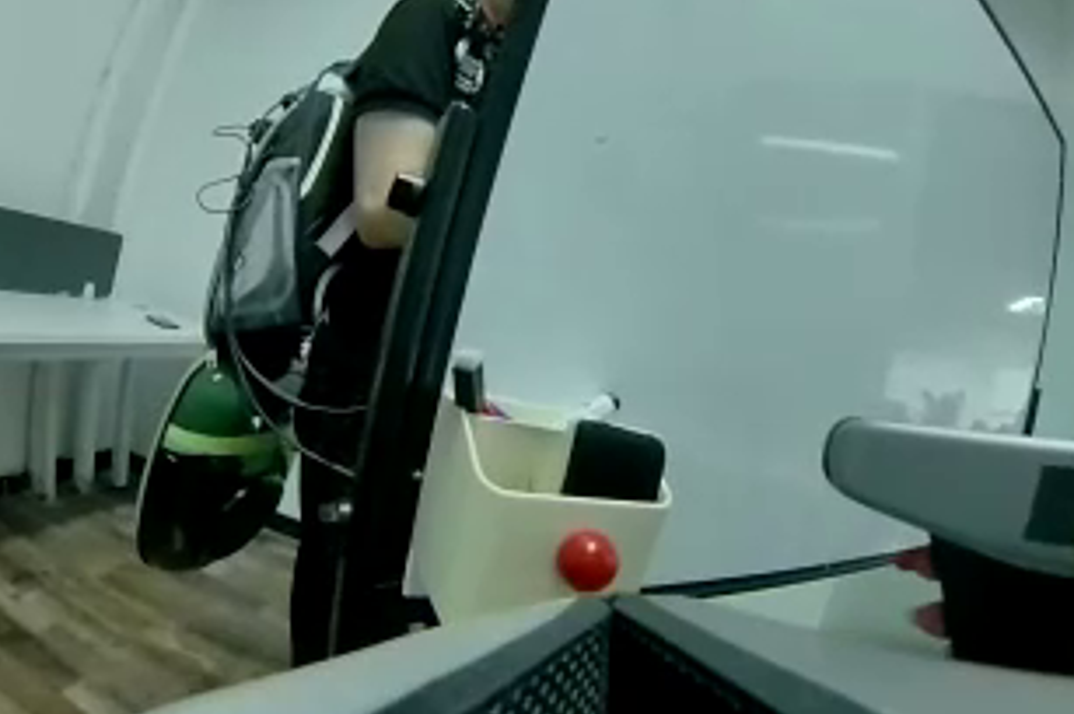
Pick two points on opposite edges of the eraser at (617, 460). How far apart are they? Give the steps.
Real size ≈ 5.2 cm
Opposite edges: (571, 457), (661, 464)
Size in pixels = √((661 − 571)² + (464 − 457)²) = 90 px
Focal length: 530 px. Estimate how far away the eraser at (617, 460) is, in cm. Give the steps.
Depth = focal length × real size / size in pixels = 530 × 5.2 / 90 = 30.6 cm
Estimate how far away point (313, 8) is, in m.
1.73
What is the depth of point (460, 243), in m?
0.31
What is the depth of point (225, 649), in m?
1.16
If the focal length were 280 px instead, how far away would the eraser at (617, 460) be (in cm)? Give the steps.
Depth = focal length × real size / size in pixels = 280 × 5.2 / 90 = 16.2 cm
